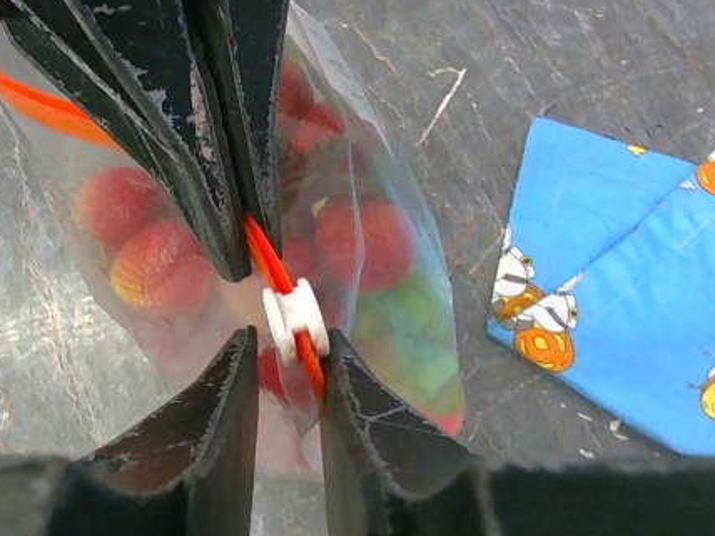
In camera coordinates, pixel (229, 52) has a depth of 109 mm.
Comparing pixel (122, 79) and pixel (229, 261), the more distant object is pixel (229, 261).
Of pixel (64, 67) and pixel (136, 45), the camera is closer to pixel (136, 45).
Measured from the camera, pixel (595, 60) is 455 mm away.
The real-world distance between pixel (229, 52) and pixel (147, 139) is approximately 33 mm.
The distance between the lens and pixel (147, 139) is 132 mm.
